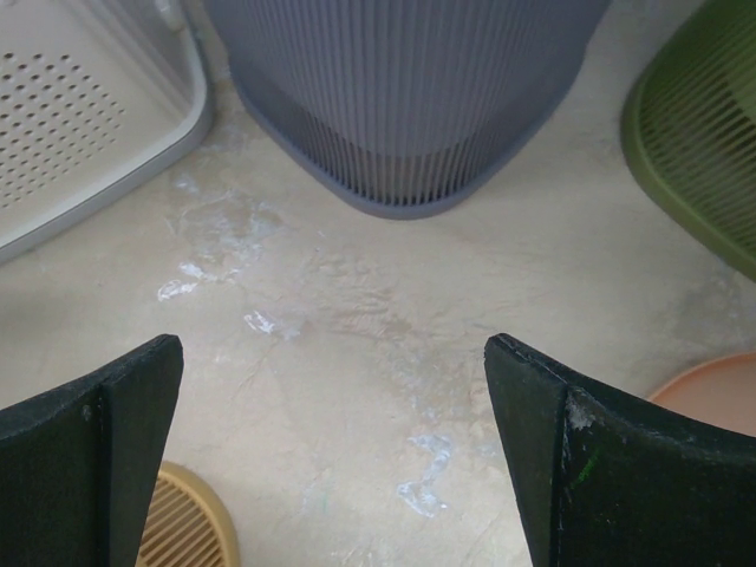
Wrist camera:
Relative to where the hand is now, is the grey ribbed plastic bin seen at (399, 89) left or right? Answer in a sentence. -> The grey ribbed plastic bin seen at (399, 89) lies to the gripper's right.
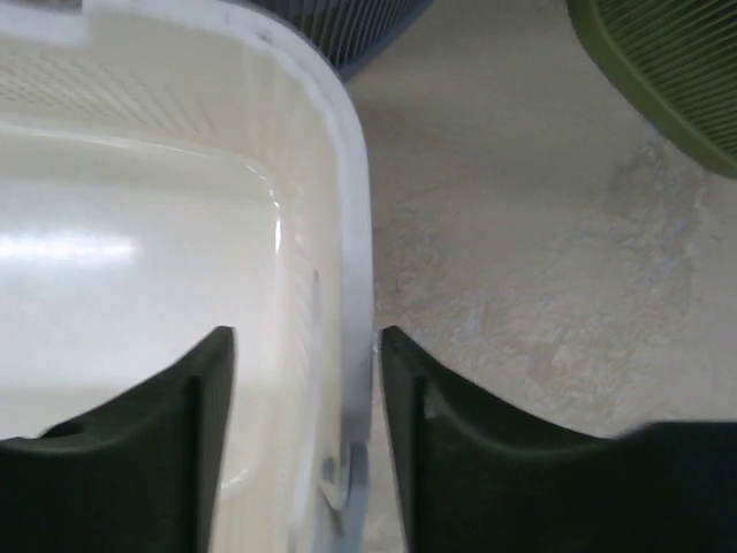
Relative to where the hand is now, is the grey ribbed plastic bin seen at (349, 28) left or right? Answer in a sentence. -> The grey ribbed plastic bin seen at (349, 28) lies to the gripper's right.
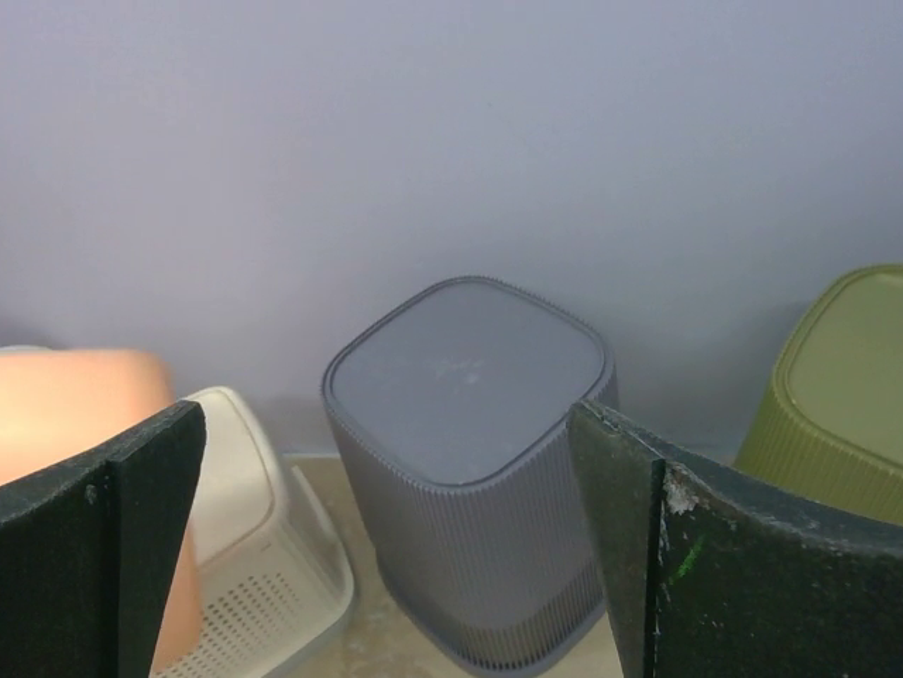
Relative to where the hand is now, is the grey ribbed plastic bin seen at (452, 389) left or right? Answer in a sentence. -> The grey ribbed plastic bin seen at (452, 389) lies to the gripper's right.
